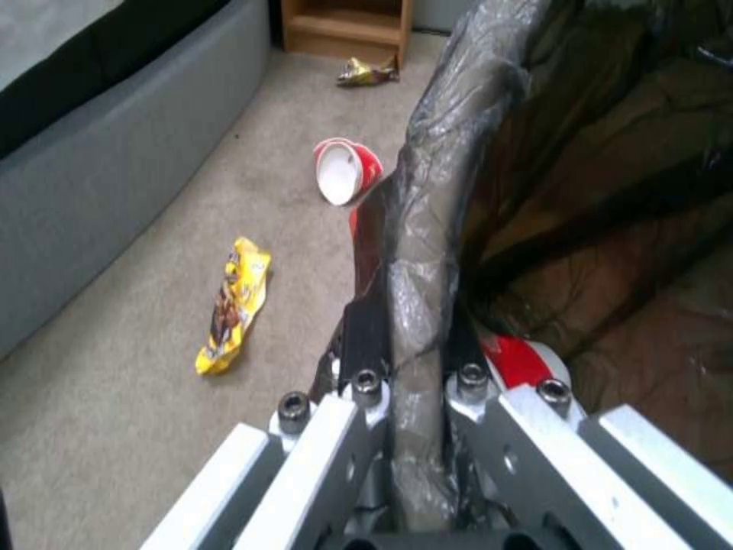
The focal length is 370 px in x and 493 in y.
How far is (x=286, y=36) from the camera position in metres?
1.250

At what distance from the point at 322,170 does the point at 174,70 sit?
304mm

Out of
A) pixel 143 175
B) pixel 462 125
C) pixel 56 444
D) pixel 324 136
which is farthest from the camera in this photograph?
pixel 324 136

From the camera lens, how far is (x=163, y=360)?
547 millimetres

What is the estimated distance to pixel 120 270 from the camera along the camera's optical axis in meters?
0.642

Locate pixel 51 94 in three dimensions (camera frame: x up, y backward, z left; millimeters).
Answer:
(183, -501, 421)

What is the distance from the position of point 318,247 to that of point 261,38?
0.603 meters

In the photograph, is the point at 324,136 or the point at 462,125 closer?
the point at 462,125

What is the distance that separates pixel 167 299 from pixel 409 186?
60.5cm

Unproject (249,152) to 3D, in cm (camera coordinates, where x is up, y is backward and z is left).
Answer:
(21.9, -88.9, 27.3)

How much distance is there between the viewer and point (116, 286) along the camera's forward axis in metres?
0.619

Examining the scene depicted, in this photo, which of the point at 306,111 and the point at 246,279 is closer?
the point at 246,279

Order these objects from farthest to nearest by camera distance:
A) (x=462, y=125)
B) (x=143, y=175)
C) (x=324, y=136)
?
(x=324, y=136), (x=143, y=175), (x=462, y=125)

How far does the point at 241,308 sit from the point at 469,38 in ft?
1.749

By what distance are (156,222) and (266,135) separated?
1.072 ft

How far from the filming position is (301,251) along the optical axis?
69.7 cm

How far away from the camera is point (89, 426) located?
482 mm

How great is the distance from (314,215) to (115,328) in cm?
37.0

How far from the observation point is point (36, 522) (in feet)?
1.367

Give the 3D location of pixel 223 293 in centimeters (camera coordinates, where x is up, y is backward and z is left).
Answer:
(-2.1, -59.3, 22.3)

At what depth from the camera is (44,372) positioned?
521 mm

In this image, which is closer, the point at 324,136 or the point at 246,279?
the point at 246,279

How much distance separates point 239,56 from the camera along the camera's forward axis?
0.929 metres
